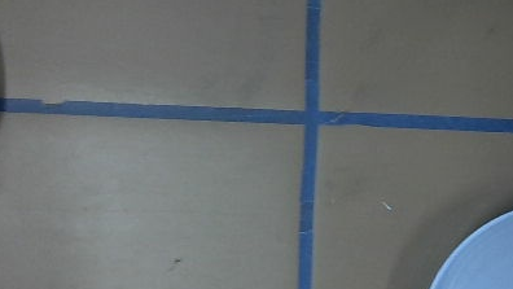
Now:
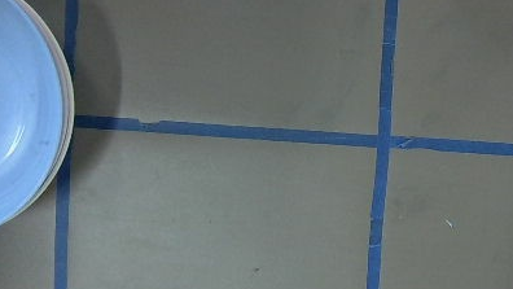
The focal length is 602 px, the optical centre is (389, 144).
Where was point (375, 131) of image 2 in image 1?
[301, 106]
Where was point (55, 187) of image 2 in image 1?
out of view
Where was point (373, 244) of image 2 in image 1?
[305, 230]
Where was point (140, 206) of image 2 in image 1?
[48, 195]
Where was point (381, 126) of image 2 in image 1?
[308, 100]
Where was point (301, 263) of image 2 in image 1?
[226, 253]
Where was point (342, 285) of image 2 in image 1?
[273, 276]
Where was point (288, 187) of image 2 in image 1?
[208, 170]
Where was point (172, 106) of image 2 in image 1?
[76, 85]
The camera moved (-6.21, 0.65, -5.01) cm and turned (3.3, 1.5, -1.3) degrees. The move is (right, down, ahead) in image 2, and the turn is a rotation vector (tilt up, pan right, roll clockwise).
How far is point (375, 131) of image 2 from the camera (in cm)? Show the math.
Match in image 1: (301, 106)
Lens distortion: small
With the camera's turn undone = (301, 106) rotated by (-3.3, -1.5, 1.3) degrees = (286, 138)
Shift in x = 286 − 375 = -89 px
Pixels from centre = 286 − 389 = -103 px
Depth = (focal length × move right − pixels from centre × move ahead) / shift = (602 × (-6.21) − (-103) × (-5.01)) / (-89) = (-3738.42 − 516.03) / (-89) = -4254.45 / (-89) = 47.8 cm
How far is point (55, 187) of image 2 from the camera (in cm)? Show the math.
Match in image 1: out of view, so can't triangulate
Depth ≈ 47.0 cm
